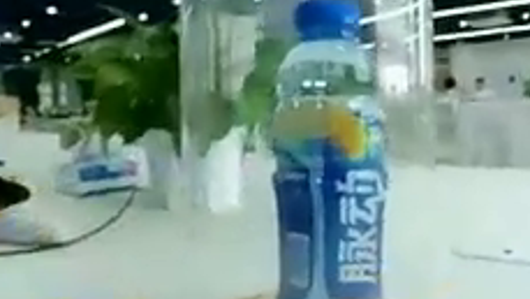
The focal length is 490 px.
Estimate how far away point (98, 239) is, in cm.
58.2
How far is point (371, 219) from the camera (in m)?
0.27
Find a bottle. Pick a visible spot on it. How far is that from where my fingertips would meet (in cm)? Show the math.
Where the fingertips would meet: pixel (284, 280), depth ~ 12.8 cm
Bottle: pixel (329, 121), depth ~ 26.4 cm
Ahead = object depth - fingertip depth = 26.4 - 12.8 = 13.6 cm
Right of the fingertips ~ 3.6 cm
Down from the fingertips ~ -3.3 cm
Straight-line distance = sqrt(ahead**2 + right**2 + down**2) = sqrt(13.6**2 + 3.6**2 + (-3.3)**2) = 14.5 cm
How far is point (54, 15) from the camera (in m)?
5.15
